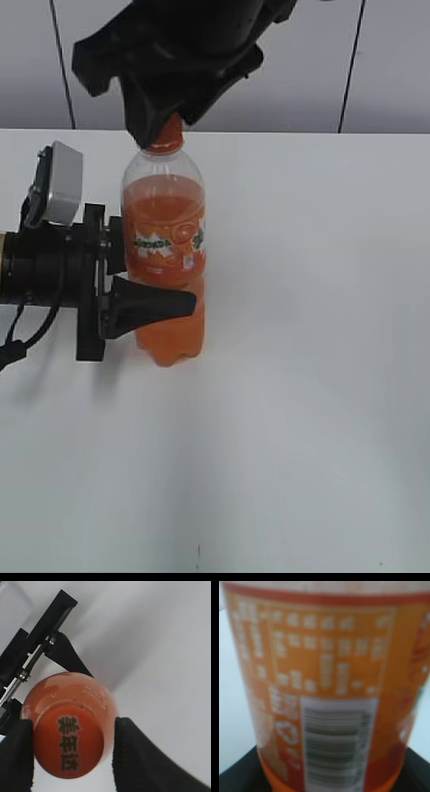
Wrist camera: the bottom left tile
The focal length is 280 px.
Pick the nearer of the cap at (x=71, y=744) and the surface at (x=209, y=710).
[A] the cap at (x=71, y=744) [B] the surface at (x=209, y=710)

A

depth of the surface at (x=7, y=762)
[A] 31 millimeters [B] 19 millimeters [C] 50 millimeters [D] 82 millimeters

D

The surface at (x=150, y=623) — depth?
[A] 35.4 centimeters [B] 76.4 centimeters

A

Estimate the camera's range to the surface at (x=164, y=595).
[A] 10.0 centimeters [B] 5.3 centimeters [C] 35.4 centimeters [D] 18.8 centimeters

C

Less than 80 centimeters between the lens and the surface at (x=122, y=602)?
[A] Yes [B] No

A

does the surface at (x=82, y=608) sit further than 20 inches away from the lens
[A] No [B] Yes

A

